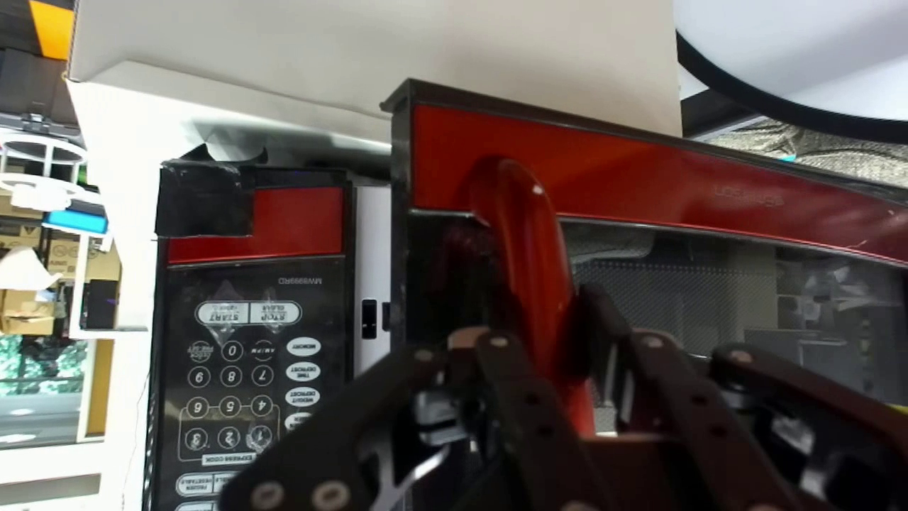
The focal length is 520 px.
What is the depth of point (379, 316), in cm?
35.0
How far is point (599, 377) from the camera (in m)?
0.147
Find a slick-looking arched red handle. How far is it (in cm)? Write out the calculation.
Location: (508, 199)
Edges: (492, 157), (592, 411)
Size in pixels = √((592 - 492)² + (411 - 157)²) = 273 px
Physical size ≈ 9.5 cm
Depth = focal length · physical size / size in pixels = 520 · 9.5 / 273 = 18.1 cm
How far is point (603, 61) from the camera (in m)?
0.449
